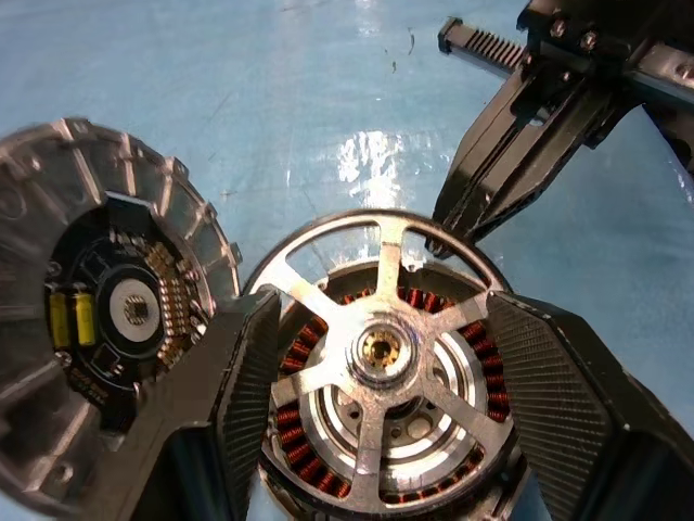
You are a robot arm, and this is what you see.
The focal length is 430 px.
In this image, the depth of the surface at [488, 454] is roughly 109 millimetres.
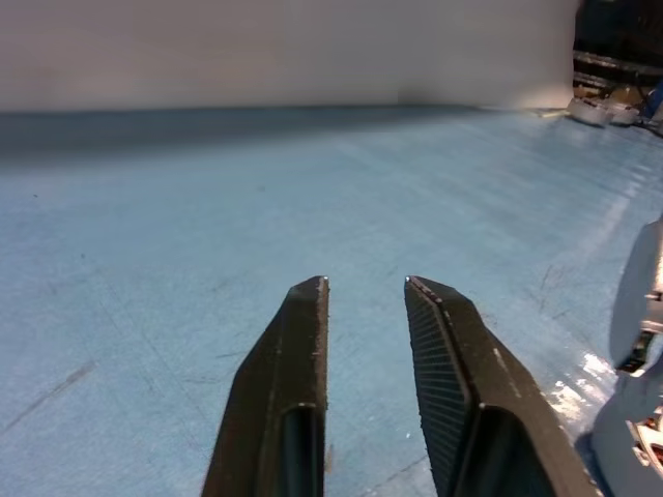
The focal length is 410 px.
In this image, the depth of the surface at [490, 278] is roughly 295 millimetres.
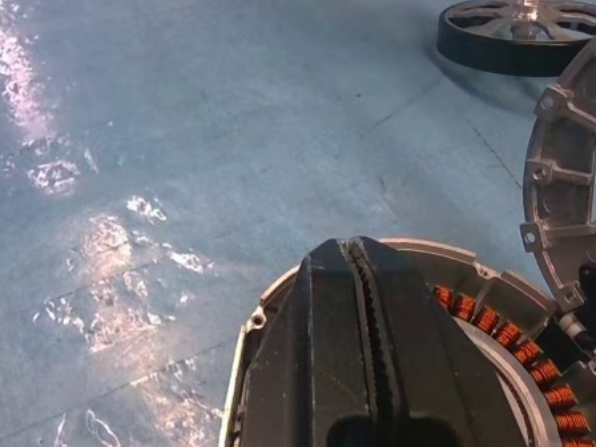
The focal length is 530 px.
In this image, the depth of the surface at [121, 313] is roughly 157 millimetres.
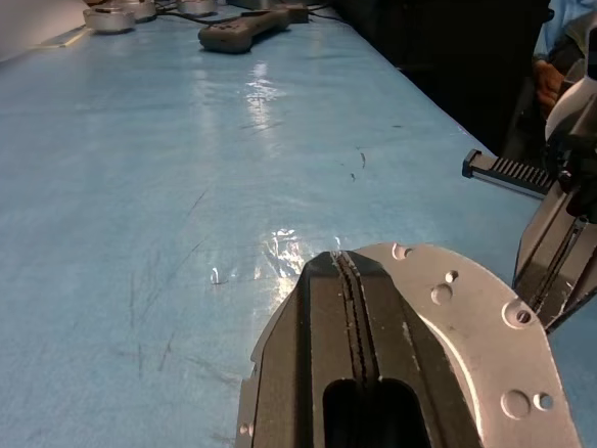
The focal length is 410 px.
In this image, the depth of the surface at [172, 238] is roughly 268 millimetres.
